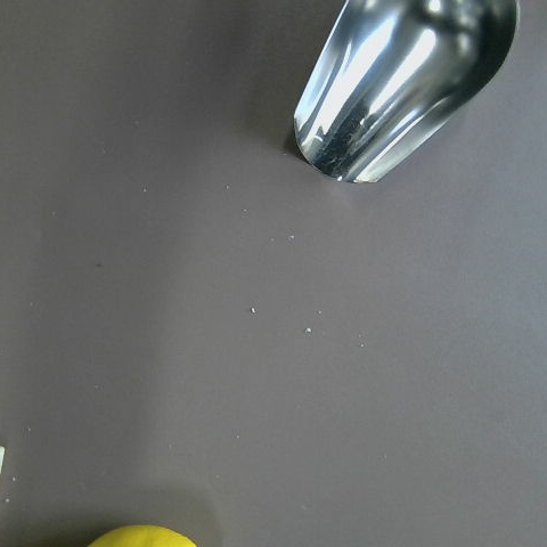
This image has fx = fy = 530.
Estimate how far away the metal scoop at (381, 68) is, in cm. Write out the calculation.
Physical size ~ 9.1 cm
Edge pixels: (326, 42), (462, 107)
Size in pixels = sqrt((462 - 326)**2 + (107 - 42)**2) = 151 px
Distance = focal length * physical size / size in pixels = 530 * 9.1 / 151 = 31.9 cm
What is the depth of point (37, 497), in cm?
36.3
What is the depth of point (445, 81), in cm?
31.9
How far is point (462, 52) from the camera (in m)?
0.315
